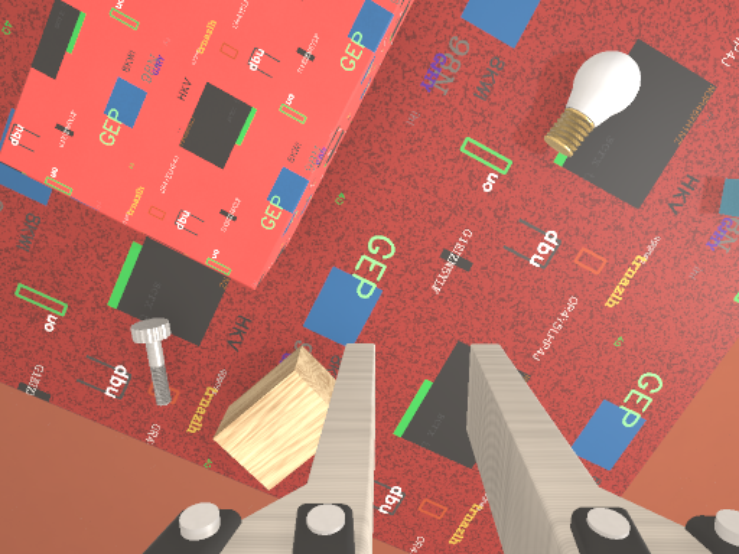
How far is the box at (x=198, y=114) away from the block at (x=279, y=419)? No need to be exact. 16cm
Please determine how far apart the bulb at (x=595, y=98) and the spot at (x=683, y=488) are. No need to be exact. 136cm
Let me know the depth of the bulb at (x=595, y=98). No need to be exact. 23cm
Let me know whether the spot at (x=693, y=267) is farther from the camera than 20cm. Write 1 for yes and 0 for no. 1
Is it the case that the box at (x=198, y=114) is closer to the camera than the bolt at (x=152, y=336)? Write 1 for yes and 0 for no. 1
Range to the block at (x=279, y=419)? No need to be exact. 26cm
Depth estimate for the spot at (x=147, y=333), please. No need to be exact. 26cm
